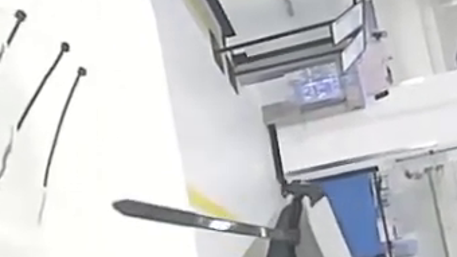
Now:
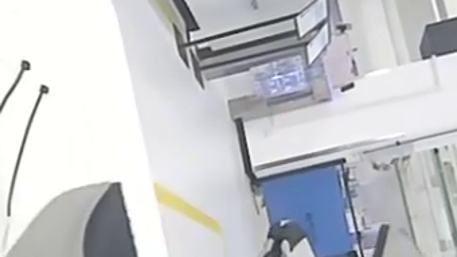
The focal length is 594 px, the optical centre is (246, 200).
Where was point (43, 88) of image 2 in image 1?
[81, 70]
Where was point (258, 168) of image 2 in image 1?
[290, 174]
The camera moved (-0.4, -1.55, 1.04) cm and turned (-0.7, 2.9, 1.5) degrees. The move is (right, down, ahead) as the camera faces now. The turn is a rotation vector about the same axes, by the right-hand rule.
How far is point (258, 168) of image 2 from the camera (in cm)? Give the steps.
Match in image 1: (290, 174)
Lens distortion: small
With the camera's turn undone = (290, 174) rotated by (0.7, -2.9, -1.5) degrees = (259, 166)
Shift in y = 166 - 168 = -2 px, too small to triangulate
Depth ≈ 323.9 cm
